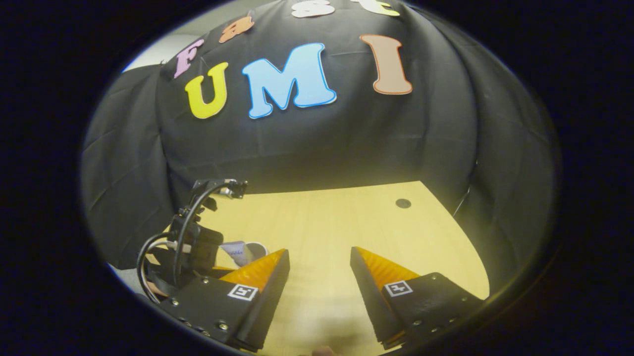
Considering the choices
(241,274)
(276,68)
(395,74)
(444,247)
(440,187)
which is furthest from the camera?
(440,187)

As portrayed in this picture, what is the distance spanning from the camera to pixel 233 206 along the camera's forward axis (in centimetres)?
63.0

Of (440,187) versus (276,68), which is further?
(440,187)

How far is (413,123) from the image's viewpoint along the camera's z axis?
1.515 ft

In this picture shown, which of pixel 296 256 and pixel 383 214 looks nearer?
pixel 296 256

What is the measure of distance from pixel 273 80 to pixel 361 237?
675 mm

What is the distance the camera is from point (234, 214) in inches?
22.67

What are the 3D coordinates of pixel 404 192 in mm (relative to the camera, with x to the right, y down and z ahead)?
(333, 43, 542)

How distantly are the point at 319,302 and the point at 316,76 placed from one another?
2.334ft

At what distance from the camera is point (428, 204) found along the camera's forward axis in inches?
17.55

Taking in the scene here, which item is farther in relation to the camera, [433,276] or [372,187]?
[372,187]

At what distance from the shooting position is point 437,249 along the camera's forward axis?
284mm

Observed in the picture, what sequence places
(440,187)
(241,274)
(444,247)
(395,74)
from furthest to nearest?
(440,187), (395,74), (444,247), (241,274)

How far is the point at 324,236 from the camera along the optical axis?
425 millimetres

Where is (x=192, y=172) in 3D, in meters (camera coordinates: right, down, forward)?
(-0.767, -0.069, 0.754)

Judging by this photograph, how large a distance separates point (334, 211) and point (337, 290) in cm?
29.8

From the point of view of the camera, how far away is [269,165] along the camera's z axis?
0.656 m

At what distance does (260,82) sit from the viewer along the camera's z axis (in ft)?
1.584

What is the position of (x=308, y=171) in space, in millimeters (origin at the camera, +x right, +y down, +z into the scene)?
(-37, -47, 636)

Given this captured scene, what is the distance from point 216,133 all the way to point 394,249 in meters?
0.870

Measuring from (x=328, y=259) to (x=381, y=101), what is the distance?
0.564 metres

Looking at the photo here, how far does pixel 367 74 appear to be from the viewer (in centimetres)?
39.1

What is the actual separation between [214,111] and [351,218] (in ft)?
2.600
